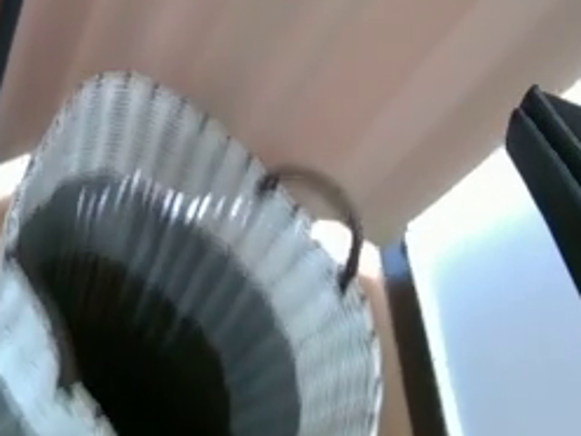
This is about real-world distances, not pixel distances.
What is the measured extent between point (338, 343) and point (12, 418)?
1.098ft

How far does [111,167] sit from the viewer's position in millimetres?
919

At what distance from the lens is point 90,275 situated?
1022mm

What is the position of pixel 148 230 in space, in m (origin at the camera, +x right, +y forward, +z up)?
(-0.186, 0.986, -0.017)

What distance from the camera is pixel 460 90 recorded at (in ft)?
3.68

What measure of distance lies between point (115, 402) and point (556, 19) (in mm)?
762

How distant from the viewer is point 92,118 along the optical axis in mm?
856

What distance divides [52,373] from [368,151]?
29.11 inches

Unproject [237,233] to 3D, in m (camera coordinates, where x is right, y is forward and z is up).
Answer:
(-0.063, 0.888, -0.017)

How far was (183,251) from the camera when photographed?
38.31 inches

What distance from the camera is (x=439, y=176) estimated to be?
1.30 m

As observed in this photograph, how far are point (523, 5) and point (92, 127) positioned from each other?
563mm

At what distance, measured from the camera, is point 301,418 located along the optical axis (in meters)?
0.86

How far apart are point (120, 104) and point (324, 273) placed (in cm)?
30.4

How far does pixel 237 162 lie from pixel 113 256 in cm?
27.4

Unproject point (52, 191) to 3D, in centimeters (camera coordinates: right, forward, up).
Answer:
(-28.1, 87.4, 3.1)

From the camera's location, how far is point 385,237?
1429mm

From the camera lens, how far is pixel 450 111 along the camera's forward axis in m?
1.16
